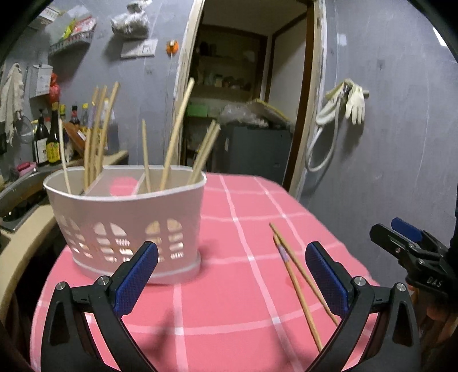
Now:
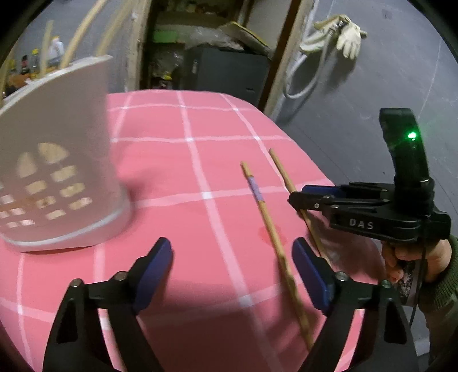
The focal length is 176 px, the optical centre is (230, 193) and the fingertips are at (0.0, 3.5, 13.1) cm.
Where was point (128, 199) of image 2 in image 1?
[200, 257]
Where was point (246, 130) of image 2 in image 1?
[276, 211]
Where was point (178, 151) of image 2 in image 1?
[227, 228]
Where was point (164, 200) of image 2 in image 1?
[222, 260]
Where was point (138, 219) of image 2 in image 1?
[204, 271]
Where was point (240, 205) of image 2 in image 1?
[273, 264]
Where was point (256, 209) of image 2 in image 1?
[283, 267]
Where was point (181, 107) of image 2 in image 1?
[226, 192]
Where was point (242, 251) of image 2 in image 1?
[274, 291]
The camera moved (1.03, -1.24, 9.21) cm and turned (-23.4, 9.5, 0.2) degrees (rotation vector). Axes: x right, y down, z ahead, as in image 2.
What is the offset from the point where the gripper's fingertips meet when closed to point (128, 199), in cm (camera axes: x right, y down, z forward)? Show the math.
In image 1: (200, 257)
Lens distortion: too large to triangulate
Depth ≈ 13.4 cm
Right of the camera ≈ -8.8 cm
Down from the camera ≈ 0.6 cm
Offset = (right, down, depth) − fingertips = (-8.8, 0.6, 13.4) − (0.0, 3.5, 13.1) = (-8.8, -2.9, 0.3) cm
Between the fingers? no
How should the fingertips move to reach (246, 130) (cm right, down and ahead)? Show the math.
In image 1: (276, 211)
Lens distortion: small
Corrected for the turn = (276, 211) rotated by (23.4, -9.5, -0.2) degrees = (247, 138)
Shift in y = 138 − 130 = 8 px, too small to triangulate
Depth ≈ 27.9 cm
Right of the camera ≈ 2.7 cm
Down from the camera ≈ -10.4 cm
Offset = (right, down, depth) − fingertips = (2.7, -10.4, 27.9) − (0.0, 3.5, 13.1) = (2.7, -13.9, 14.8) cm
Between the fingers? no
